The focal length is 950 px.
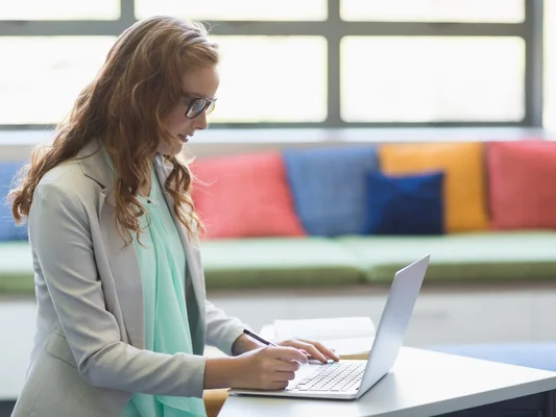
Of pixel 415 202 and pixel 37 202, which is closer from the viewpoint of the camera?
pixel 37 202

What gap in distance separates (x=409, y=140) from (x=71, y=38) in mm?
1764

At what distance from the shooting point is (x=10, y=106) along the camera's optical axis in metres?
4.81

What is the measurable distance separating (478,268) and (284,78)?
5.34ft

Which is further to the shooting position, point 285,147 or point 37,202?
point 285,147

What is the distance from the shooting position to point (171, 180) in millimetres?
2010

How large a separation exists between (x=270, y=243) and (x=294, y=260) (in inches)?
15.1

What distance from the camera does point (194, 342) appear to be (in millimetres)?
1990

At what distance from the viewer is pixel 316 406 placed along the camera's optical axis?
58.8 inches

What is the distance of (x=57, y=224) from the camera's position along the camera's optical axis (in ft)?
5.36

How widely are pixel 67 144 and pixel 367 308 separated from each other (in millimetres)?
2210

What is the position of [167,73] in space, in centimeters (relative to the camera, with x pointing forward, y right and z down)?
(173, -20, -25)

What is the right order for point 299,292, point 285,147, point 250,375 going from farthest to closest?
point 285,147, point 299,292, point 250,375

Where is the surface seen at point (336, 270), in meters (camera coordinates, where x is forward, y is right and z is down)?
(3.74, 0.23, 0.24)

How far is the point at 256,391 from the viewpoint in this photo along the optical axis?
61.6 inches

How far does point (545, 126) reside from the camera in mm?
5052

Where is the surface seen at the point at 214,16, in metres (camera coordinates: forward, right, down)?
(4.82, -0.32, -0.98)

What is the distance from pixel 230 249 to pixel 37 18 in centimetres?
169

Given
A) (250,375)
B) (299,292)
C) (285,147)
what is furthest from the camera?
(285,147)

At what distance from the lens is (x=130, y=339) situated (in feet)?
5.70

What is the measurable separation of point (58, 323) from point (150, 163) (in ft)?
1.37

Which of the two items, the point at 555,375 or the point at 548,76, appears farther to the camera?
the point at 548,76

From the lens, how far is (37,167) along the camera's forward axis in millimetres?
1764
